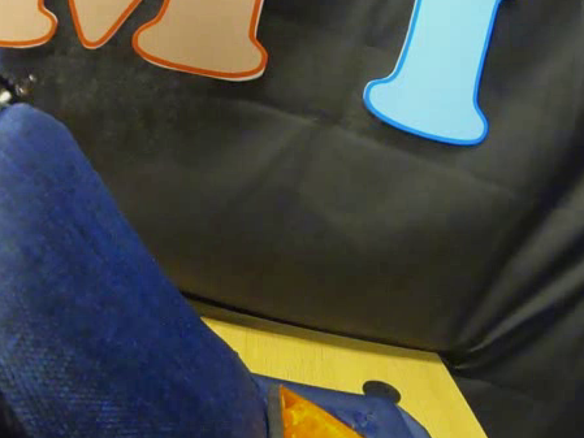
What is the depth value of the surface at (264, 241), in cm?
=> Approximately 52.6 centimetres
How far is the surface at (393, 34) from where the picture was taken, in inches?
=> Approximately 17.1 inches
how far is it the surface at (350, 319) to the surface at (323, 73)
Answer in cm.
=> Approximately 39.6 centimetres
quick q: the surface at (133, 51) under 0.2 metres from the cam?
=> No
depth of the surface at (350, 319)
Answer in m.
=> Approximately 0.606 metres
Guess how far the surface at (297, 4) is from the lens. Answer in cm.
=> Approximately 40.7 centimetres
